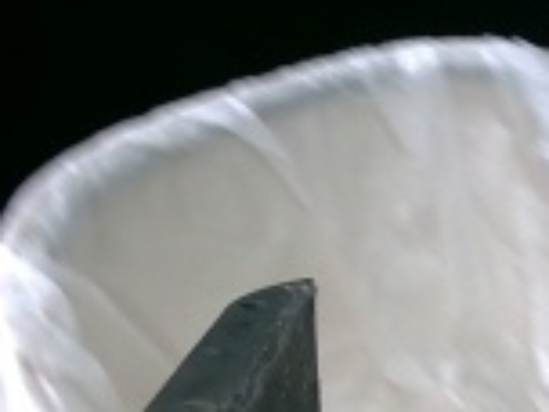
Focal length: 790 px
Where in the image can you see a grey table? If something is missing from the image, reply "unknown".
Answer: unknown
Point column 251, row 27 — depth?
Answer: The camera is 1.161 metres from point column 251, row 27.
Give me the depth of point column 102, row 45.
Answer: 1.144 metres.
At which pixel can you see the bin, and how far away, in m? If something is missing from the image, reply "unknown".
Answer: column 417, row 392, 0.364 metres
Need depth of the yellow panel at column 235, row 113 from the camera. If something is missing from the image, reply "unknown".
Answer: unknown
